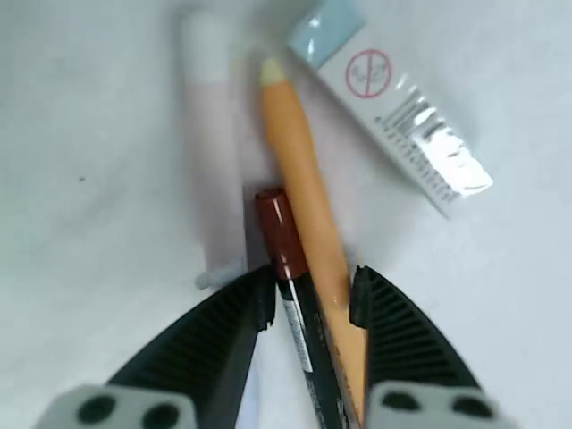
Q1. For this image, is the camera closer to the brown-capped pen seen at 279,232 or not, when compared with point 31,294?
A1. Yes

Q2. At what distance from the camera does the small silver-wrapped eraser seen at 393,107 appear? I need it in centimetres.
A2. 11.5 centimetres

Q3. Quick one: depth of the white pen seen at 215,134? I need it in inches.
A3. 5.1 inches

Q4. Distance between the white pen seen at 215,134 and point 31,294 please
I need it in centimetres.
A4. 9.4 centimetres

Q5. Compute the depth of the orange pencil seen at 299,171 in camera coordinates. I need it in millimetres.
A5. 123 millimetres

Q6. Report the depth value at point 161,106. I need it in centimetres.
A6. 12.7 centimetres

